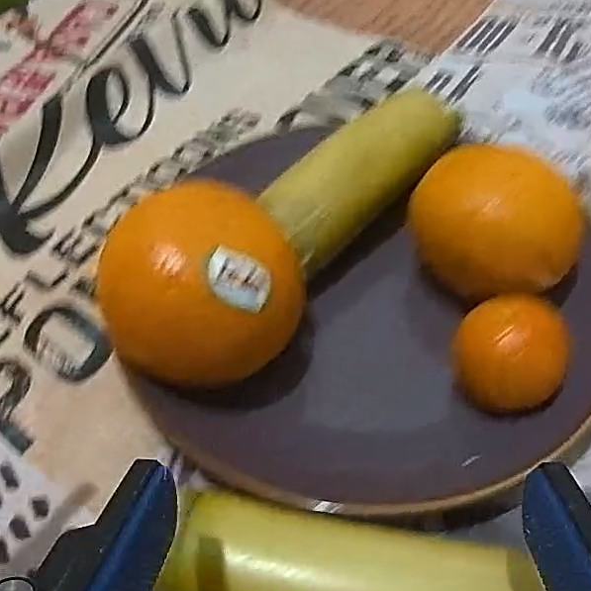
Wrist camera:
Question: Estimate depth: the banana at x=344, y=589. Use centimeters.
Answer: 14.0 centimetres

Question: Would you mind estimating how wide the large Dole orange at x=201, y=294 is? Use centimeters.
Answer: 6.3 centimetres

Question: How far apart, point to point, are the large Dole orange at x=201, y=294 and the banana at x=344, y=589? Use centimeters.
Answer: 8.9 centimetres

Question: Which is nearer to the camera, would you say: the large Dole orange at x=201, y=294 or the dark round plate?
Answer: The large Dole orange

